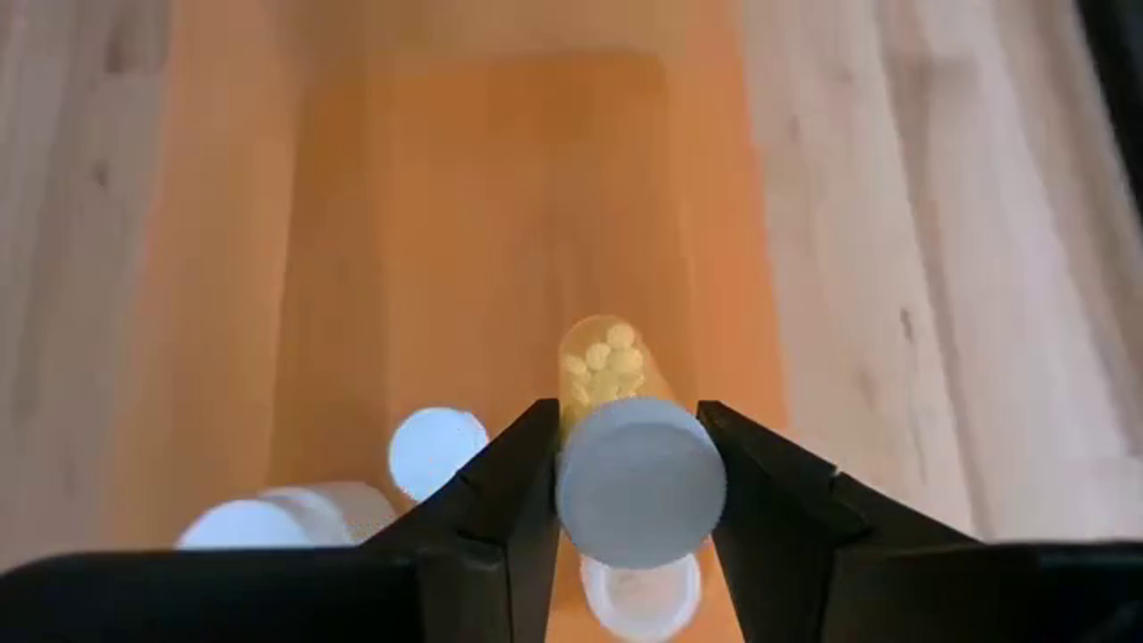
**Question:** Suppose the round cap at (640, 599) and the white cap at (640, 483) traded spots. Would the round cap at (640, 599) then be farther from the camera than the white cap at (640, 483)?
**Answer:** No

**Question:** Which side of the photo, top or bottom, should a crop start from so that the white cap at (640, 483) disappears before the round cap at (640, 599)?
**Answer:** Top

